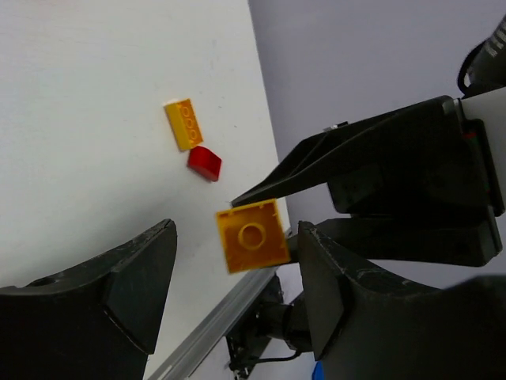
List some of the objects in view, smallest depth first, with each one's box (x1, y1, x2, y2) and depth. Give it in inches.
1. yellow lego brick: [164, 99, 203, 150]; 16.3 in
2. red block: [187, 146, 221, 181]; 17.5 in

